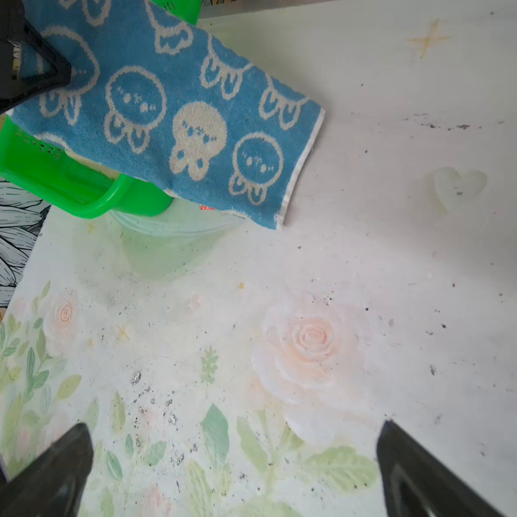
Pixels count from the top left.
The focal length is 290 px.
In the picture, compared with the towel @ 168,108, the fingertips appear lower.
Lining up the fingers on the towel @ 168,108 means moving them 2 inches left and 4 inches up.
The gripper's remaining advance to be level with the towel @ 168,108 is 9 inches.
